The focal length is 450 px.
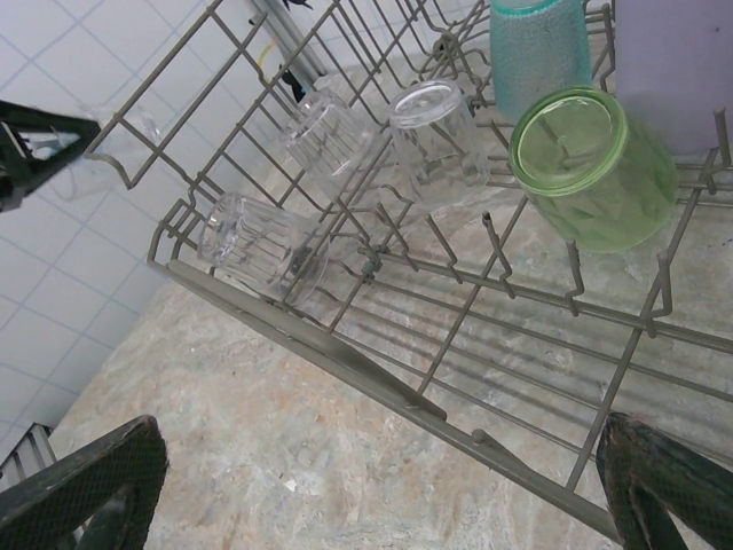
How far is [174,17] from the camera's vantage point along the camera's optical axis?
668mm

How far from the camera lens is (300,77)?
2.735 feet

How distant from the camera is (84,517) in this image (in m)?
0.071

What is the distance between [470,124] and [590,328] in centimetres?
17.5

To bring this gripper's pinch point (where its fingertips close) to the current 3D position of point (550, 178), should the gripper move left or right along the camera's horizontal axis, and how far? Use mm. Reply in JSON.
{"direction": "right", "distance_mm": 98}

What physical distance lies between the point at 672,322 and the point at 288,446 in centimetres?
30.4

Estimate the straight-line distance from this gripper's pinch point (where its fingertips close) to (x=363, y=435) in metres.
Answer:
0.270

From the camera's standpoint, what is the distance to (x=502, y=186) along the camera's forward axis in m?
0.415

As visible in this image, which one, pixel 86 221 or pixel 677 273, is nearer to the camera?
pixel 677 273

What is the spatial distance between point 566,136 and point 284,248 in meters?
0.247

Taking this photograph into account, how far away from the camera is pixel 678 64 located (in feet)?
0.824

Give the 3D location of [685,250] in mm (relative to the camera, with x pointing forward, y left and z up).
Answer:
(297, -211, 17)

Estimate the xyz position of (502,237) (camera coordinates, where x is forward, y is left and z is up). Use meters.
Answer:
(0.382, -0.112, 0.032)

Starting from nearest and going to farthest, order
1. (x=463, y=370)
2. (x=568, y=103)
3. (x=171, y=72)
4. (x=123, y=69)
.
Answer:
(x=568, y=103) → (x=463, y=370) → (x=123, y=69) → (x=171, y=72)

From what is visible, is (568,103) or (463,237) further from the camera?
(463,237)

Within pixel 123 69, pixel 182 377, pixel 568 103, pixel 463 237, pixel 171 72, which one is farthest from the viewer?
pixel 171 72

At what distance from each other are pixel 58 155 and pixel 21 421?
48.0 centimetres

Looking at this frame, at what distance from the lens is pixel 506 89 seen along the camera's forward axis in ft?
1.152

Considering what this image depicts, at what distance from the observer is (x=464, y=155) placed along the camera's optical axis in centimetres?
36.6

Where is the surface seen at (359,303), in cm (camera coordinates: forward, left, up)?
(43.2, 1.1, -2.6)

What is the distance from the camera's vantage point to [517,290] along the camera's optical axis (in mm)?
346

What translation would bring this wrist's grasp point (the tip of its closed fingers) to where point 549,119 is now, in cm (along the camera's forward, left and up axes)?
(16.4, -10.1, 12.5)

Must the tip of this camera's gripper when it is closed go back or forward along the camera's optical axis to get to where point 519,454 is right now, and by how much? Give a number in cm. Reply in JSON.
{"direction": "forward", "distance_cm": 18.7}

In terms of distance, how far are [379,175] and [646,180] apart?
28.0 cm

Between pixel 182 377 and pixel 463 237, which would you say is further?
pixel 182 377

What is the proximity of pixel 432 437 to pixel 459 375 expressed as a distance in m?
0.049

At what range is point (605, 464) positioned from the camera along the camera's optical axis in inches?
3.62
